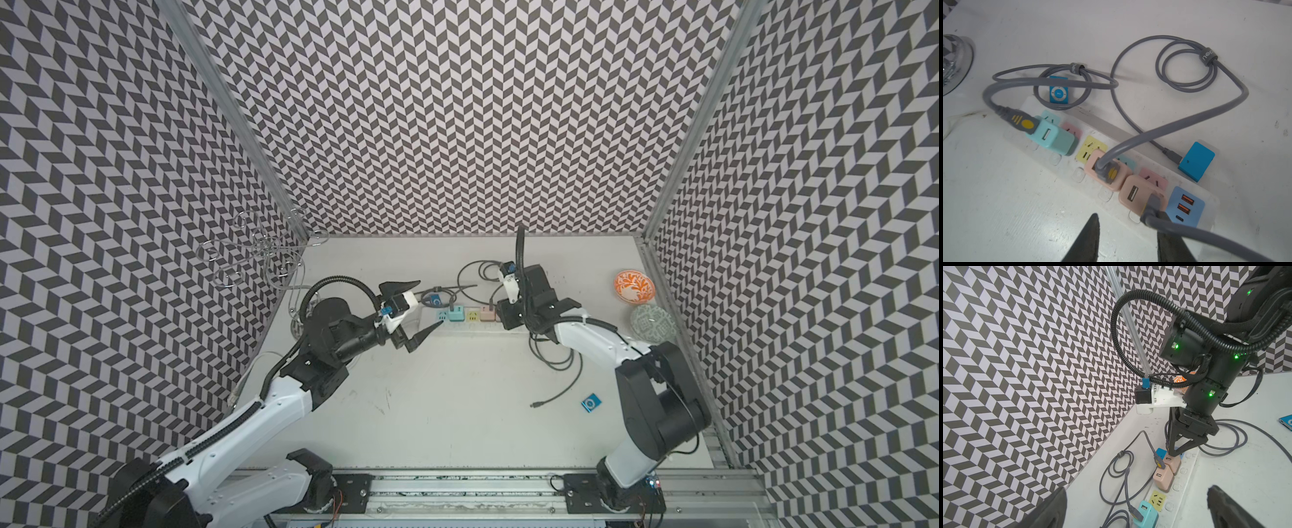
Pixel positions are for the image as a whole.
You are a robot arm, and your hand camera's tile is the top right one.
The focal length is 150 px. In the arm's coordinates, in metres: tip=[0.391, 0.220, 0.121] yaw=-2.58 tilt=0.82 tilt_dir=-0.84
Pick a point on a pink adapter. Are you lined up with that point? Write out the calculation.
Pink adapter: at (1135, 194)
Spot straight below the gripper: (1130, 215)
Gap right in the picture ≈ 0.005 m
Gap up in the picture ≈ 0.015 m
Picture right, in the arm's axes = (cos(yaw), sin(yaw)) = (cos(-2.58), sin(-2.58)) = (-0.846, -0.533)
Picture up, in the arm's axes = (-sin(yaw), cos(yaw)) = (0.533, -0.846)
Move = gap right · picture right + gap up · picture up = 0.005 · (-0.846, -0.533) + 0.015 · (0.533, -0.846) = (0.004, -0.015) m
Goal = tip + move = (0.391, 0.220) + (0.004, -0.015) = (0.395, 0.205) m
Distance to move = √(0.004² + (-0.015)²) = 0.016 m
Lined up (within 0.02 m)? 0.016 < 0.02, so yes
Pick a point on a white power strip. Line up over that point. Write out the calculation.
White power strip: at (1055, 159)
Spot straight below the gripper: (1130, 215)
Gap right in the picture ≈ -0.102 m
Gap up in the picture ≈ 0.054 m
Picture right, in the arm's axes = (cos(yaw), sin(yaw)) = (cos(-2.58), sin(-2.58)) = (-0.846, -0.533)
Picture up, in the arm's axes = (-sin(yaw), cos(yaw)) = (0.533, -0.846)
Move = gap right · picture right + gap up · picture up = -0.102 · (-0.846, -0.533) + 0.054 · (0.533, -0.846) = (0.115, 0.009) m
Goal = tip + move = (0.391, 0.220) + (0.115, 0.009) = (0.506, 0.229) m
Distance to move = √(0.115² + 0.009²) = 0.115 m
Already lined up (within 0.02 m)? 0.115 ≥ 0.02, so no
